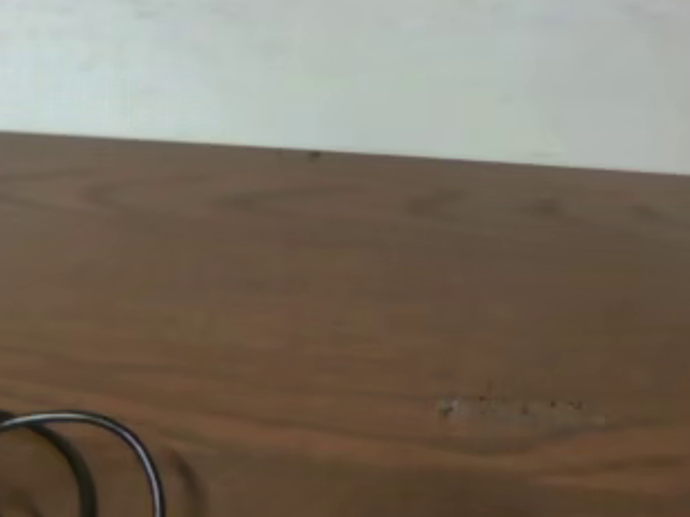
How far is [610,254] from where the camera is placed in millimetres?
478

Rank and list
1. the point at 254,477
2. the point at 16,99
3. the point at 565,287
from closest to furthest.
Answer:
1. the point at 254,477
2. the point at 565,287
3. the point at 16,99

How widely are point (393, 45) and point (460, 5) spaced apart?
0.189 ft

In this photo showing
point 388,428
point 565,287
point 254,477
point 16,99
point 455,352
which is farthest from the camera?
point 16,99

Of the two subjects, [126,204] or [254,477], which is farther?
[126,204]

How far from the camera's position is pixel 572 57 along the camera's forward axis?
1.808 feet

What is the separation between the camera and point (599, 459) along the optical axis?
322 millimetres

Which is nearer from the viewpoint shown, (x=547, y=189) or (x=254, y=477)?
(x=254, y=477)

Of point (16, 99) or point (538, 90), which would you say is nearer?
point (538, 90)

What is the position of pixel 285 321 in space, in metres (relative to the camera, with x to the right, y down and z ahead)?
(-0.033, 0.035, 0.406)

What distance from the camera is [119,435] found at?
322 mm

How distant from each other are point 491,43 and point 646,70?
0.119 metres

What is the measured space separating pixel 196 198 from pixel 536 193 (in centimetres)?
25.4

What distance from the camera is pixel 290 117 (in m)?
0.597

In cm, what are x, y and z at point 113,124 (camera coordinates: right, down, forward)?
(-19.6, -11.4, 61.9)

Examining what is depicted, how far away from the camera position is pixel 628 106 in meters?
0.564

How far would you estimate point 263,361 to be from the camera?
376mm

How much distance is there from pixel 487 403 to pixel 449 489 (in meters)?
0.059

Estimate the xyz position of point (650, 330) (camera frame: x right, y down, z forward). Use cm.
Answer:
(17.3, 4.1, 40.8)

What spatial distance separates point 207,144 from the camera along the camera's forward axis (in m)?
0.617

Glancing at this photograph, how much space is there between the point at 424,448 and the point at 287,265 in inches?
6.73

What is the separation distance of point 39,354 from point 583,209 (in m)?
0.378

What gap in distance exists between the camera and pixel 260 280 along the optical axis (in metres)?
0.441
